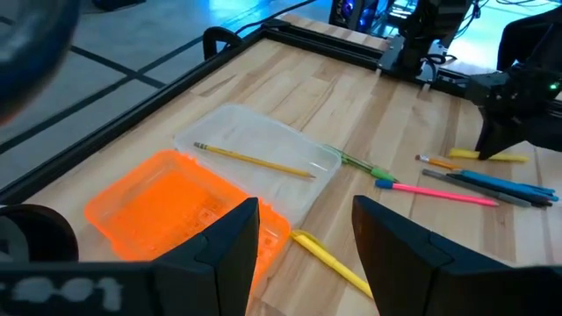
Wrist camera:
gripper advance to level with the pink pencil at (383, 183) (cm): 28.3
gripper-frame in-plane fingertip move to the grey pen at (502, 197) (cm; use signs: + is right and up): (31.3, -13.7)
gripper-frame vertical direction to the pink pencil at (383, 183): down
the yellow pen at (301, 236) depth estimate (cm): 34.5
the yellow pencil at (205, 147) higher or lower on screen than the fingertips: higher
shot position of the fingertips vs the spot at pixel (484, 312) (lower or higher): higher
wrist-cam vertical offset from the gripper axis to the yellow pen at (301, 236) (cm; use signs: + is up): -14.9
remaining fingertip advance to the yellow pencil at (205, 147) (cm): 32.3
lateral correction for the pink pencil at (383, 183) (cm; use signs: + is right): 13.5
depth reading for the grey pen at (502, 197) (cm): 41.6
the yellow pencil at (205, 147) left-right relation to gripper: left
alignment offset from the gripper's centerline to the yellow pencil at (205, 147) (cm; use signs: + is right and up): (-13.0, -7.6)
